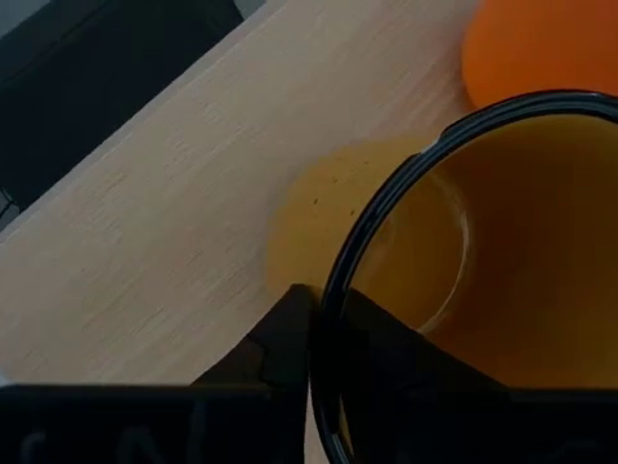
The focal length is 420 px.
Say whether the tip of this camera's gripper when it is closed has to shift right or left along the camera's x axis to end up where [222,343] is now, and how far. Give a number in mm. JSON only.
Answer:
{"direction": "left", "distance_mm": 45}

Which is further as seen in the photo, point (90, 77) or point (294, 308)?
point (90, 77)

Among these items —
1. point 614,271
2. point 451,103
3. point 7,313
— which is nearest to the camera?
point 614,271

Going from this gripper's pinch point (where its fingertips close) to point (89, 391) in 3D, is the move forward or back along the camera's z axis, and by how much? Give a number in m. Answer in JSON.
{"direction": "back", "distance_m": 0.075}

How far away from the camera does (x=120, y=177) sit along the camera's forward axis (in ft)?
0.583

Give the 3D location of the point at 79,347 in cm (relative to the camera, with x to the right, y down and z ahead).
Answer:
(-9.7, 4.9, 17.1)

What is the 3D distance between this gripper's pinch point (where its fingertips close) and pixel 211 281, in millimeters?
93

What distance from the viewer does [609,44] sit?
138 millimetres

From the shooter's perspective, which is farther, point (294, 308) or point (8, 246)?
point (8, 246)

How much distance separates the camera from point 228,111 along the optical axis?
192 mm

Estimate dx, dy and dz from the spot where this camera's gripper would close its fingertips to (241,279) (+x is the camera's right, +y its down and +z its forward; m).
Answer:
(-0.036, 0.002, 0.082)

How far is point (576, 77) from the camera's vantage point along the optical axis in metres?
0.154

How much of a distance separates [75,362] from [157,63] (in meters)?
0.595

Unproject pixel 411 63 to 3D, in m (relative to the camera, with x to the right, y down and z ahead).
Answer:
(0.053, -0.087, 0.218)

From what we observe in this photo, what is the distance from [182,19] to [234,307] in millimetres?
626

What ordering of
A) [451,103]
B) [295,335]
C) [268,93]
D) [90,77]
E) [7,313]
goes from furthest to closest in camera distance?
1. [90,77]
2. [451,103]
3. [268,93]
4. [7,313]
5. [295,335]

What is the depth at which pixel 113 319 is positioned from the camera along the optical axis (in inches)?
6.91

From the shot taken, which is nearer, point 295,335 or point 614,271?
point 295,335

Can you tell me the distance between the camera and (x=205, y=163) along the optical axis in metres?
0.189

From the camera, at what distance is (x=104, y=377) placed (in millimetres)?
173

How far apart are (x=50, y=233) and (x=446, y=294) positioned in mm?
163

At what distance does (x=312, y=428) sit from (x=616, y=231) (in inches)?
5.73

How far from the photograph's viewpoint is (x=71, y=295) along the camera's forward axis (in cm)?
17.0

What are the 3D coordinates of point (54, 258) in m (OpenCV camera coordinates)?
(-0.106, 0.011, 0.168)

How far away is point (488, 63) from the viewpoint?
0.604 ft

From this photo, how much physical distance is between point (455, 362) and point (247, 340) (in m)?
0.035

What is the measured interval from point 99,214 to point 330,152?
109 millimetres
